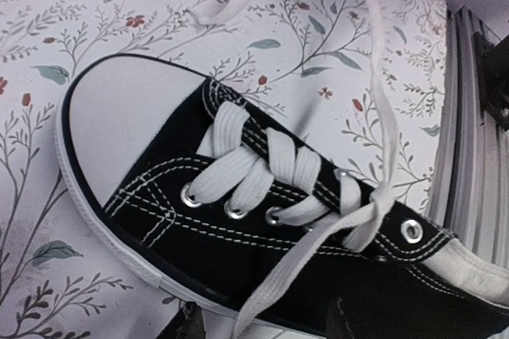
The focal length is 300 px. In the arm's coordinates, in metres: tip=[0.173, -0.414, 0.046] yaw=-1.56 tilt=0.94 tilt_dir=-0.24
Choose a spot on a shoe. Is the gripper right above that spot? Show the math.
Shoe: pixel (169, 165)
Spot straight below the gripper: (264, 315)
Offset right in the picture ≈ -0.037 m
Offset up in the picture ≈ 0.050 m
Picture right, in the arm's axes = (cos(yaw), sin(yaw)) = (cos(-1.56), sin(-1.56)) = (0.011, -1.000)
Picture up, in the arm's axes = (-sin(yaw), cos(yaw)) = (1.000, 0.011)
Move = offset right × picture right + offset up × picture up = -0.037 × (0.011, -1.000) + 0.050 × (1.000, 0.011) = (0.050, 0.038) m
New position = tip + move = (0.173, -0.414) + (0.050, 0.038) = (0.223, -0.376) m
Distance to move = √(0.050² + 0.038²) = 0.063 m
Lined up (within 0.02 m)? 0.063 ≥ 0.02, so no
